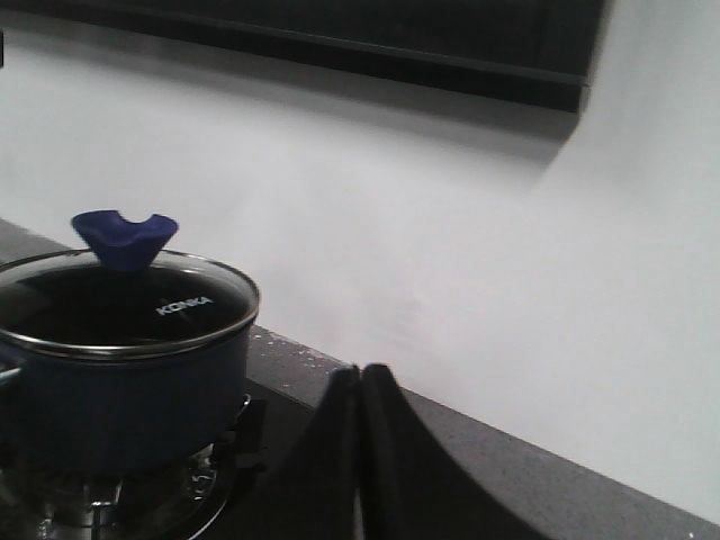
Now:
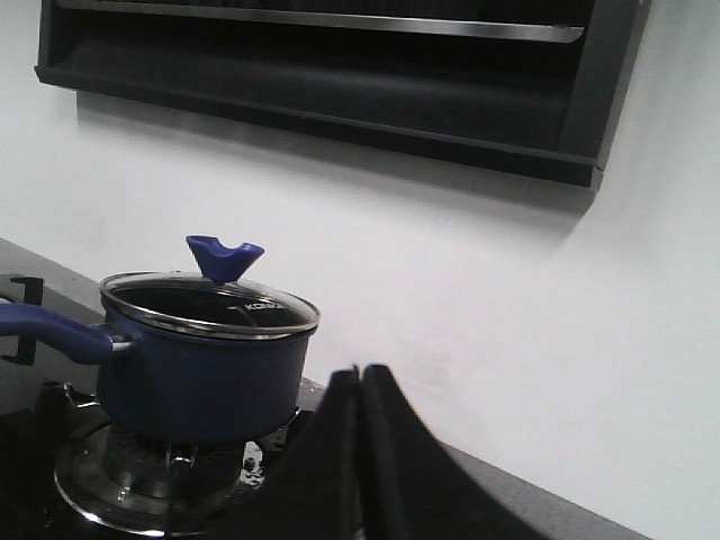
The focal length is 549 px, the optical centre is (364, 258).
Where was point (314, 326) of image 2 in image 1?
[254, 316]
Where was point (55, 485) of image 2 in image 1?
out of view
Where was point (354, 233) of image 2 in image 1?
[301, 167]
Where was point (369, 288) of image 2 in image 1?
[323, 231]
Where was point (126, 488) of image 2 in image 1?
[47, 521]
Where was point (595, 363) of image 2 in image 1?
[576, 307]
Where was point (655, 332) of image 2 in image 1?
[643, 272]
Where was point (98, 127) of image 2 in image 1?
out of view
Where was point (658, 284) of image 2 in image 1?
[649, 218]
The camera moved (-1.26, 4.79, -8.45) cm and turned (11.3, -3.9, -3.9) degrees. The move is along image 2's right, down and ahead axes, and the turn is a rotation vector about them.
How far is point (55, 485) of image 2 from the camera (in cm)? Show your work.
Match in image 1: out of view, so can't triangulate
Estimated depth ≈ 39.7 cm
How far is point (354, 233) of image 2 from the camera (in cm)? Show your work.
Match in image 1: (301, 167)
Lens distortion: small
Without the rotation = (301, 167) rotated by (-11.3, 3.9, 3.9) degrees = (342, 274)
Shift in y = 274 − 233 = 41 px
Pixels from centre = 274 − 258 = 16 px
Depth = (focal length × move down − pixels from centre × move ahead) ÷ shift = (549 × 4.79 − 16 × (-8.45)) ÷ 41 = (2629.71 − (-135.2)) ÷ 41 = 2764.91 ÷ 41 = 67.4 cm
